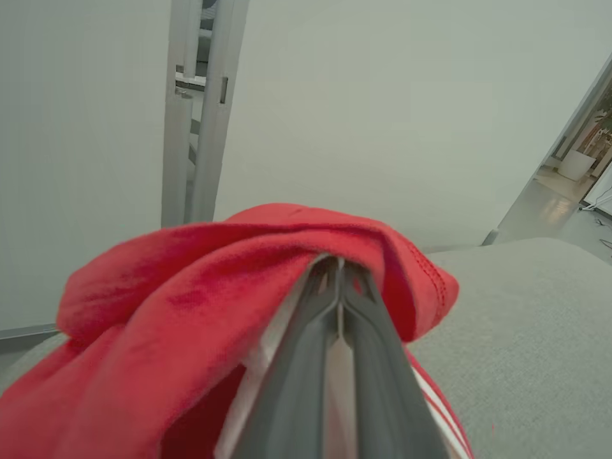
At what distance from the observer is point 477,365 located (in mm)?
284

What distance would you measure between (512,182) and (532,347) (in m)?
0.764

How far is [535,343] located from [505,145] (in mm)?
642

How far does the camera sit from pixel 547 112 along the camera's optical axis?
78.9cm

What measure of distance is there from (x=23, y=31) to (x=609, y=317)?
842 mm

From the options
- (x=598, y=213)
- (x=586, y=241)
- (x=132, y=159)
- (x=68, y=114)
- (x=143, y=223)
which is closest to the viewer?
(x=68, y=114)

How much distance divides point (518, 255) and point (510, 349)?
11.88 inches

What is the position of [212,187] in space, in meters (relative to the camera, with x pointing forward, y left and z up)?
(0.522, 0.152, 0.068)

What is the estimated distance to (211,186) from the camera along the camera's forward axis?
0.521 metres

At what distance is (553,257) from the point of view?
591mm

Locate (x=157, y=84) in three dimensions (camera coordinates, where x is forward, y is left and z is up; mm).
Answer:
(407, 189, 185)

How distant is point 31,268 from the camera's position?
469 millimetres

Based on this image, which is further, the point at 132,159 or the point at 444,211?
the point at 444,211

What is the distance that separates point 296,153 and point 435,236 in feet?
1.820

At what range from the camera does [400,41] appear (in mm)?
503

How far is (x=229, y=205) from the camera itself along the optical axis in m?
0.553

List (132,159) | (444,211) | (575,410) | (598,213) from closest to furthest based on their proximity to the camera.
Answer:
1. (575,410)
2. (132,159)
3. (444,211)
4. (598,213)

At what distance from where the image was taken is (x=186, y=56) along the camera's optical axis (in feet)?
1.326

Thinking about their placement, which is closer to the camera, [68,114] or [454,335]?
[454,335]

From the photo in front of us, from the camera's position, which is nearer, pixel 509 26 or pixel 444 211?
pixel 509 26

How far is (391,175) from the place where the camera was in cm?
67.5

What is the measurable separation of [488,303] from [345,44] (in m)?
0.426

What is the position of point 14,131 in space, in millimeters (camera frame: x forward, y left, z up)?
(371, 338, 114)
